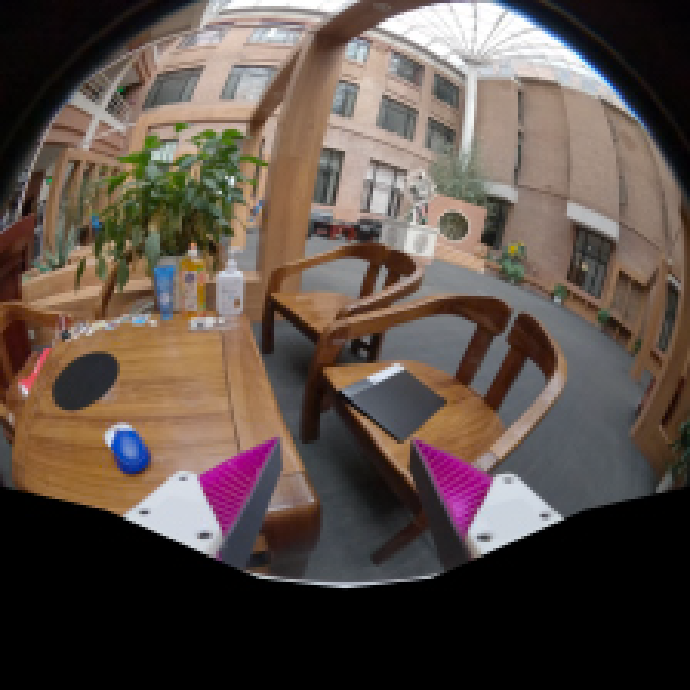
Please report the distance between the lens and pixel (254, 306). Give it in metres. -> 1.86 meters.
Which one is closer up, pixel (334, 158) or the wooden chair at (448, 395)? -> The wooden chair at (448, 395).
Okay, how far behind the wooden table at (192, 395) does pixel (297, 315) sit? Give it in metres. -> 0.78 meters.
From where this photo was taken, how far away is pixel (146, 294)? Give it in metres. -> 1.32 meters.
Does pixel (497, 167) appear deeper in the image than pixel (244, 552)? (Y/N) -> Y.
